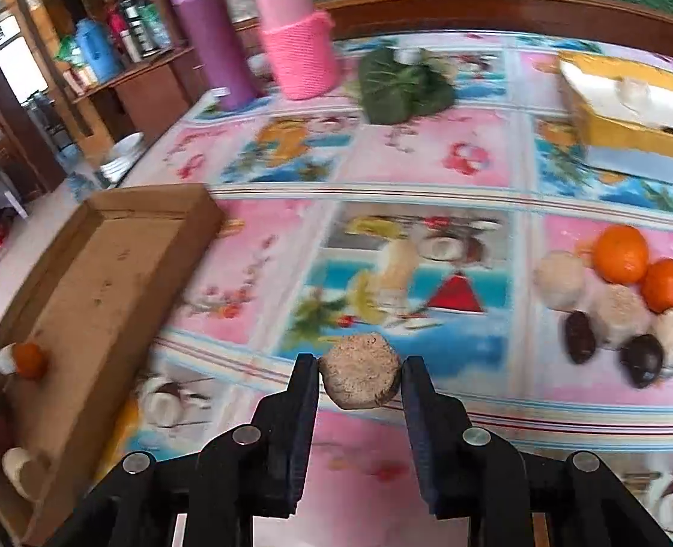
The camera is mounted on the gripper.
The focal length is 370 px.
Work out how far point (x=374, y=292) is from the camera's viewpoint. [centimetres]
Looks like 21.5 centimetres.
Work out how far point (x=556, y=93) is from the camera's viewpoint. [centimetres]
Looks like 31.2 centimetres.
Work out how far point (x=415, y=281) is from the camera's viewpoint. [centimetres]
Looks like 21.3 centimetres.
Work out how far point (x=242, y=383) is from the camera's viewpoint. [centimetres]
Looks like 19.9 centimetres.
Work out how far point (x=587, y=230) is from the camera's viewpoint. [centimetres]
Looks like 20.0 centimetres.
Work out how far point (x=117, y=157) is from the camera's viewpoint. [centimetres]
Looks like 169.5 centimetres.
